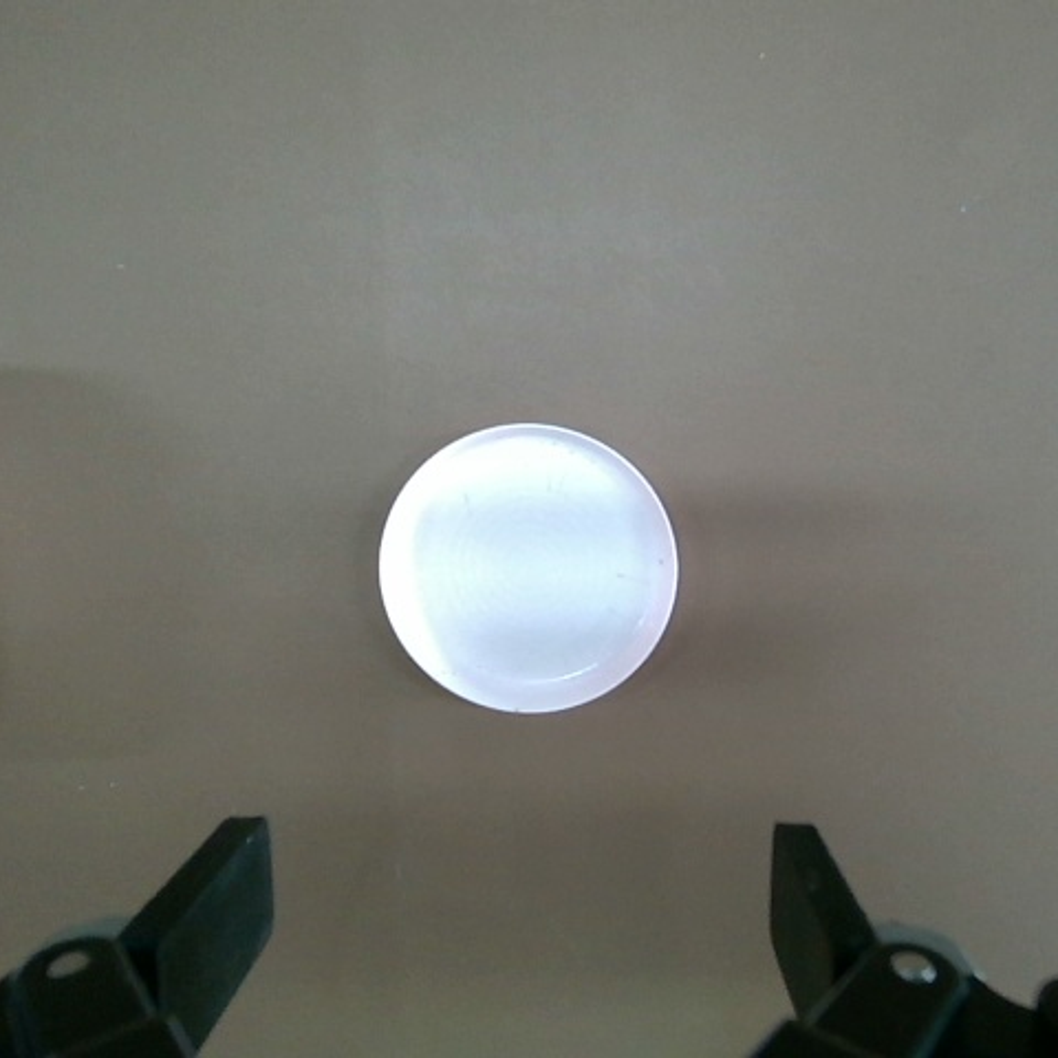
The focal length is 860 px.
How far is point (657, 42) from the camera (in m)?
0.49
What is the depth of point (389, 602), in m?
0.54
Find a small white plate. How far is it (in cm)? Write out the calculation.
Location: (530, 567)
Endpoints: (424, 463), (631, 671)
Apparent size = √((631 - 424)² + (671 - 463)²) = 293 px
True size ≈ 18.5 cm
Distance = focal length · true size / apparent size = 860 · 18.5 / 293 = 54.3 cm
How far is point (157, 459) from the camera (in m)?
0.54
